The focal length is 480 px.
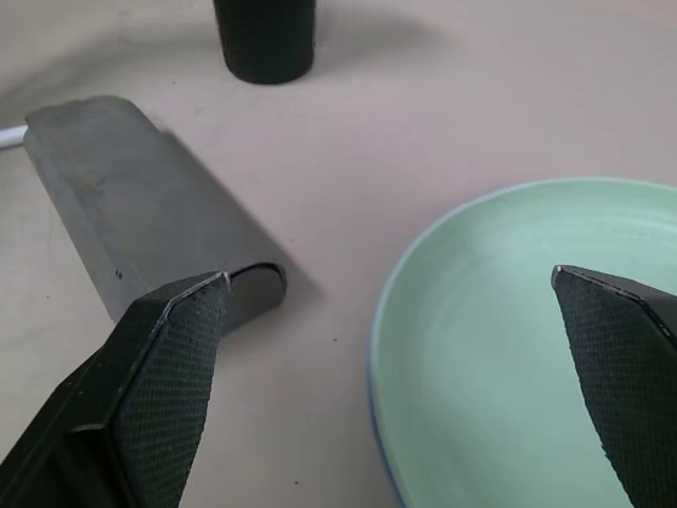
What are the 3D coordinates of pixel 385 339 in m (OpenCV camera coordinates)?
(0.015, 0.027, 0.150)

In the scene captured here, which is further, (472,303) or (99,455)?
(472,303)

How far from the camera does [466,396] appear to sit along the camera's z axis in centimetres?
15.5

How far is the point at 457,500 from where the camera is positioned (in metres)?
0.130

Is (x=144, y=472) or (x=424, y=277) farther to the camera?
(x=424, y=277)

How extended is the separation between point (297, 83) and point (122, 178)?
0.160 metres

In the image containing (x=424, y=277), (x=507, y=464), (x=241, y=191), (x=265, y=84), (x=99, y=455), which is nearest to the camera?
(x=99, y=455)

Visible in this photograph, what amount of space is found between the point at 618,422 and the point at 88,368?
8.2 centimetres

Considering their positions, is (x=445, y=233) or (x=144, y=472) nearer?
(x=144, y=472)

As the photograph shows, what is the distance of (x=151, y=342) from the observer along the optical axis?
0.225 feet

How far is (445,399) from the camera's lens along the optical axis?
0.152 m

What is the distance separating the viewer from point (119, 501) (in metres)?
0.063

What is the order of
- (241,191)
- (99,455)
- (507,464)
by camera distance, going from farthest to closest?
(241,191), (507,464), (99,455)

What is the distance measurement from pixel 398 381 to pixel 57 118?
0.219 metres

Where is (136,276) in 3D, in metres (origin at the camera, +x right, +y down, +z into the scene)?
(-0.070, 0.008, 0.168)

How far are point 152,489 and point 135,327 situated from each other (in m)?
0.023

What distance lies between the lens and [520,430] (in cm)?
15.0

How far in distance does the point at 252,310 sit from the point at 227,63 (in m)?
0.216

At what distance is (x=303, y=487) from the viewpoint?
0.475 feet

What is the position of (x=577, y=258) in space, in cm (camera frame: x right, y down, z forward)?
(9.9, 0.2, 19.7)

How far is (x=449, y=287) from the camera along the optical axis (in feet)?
0.589

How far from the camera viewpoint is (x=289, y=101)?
31.3cm

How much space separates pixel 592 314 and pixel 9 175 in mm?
299
